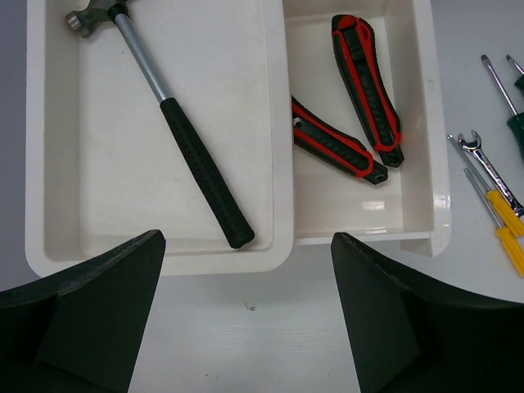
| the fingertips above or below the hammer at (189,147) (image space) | Below. |
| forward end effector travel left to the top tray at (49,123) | 4.6in. |
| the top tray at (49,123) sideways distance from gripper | Left 6.1in. |
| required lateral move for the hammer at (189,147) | Left. |
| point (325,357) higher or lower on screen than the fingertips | Lower. |
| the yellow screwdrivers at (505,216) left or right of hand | Right. |
